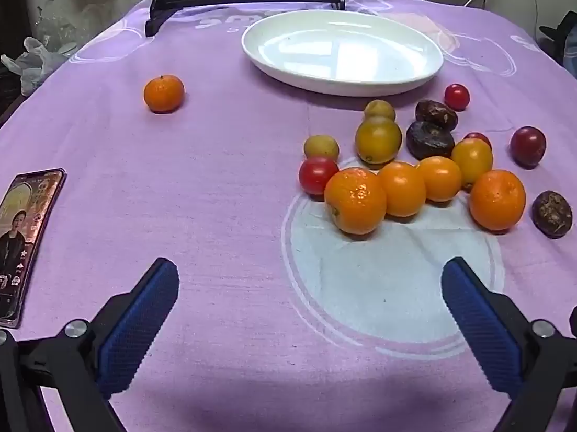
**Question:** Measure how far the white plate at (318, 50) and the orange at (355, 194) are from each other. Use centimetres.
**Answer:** My estimate is 28.0 centimeters.

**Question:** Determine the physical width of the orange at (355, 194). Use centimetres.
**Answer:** Approximately 3.7 centimeters.

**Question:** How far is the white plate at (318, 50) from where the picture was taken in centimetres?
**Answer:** Its depth is about 41.1 centimeters.

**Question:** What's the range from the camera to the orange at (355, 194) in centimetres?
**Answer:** I'd estimate 19.4 centimeters.

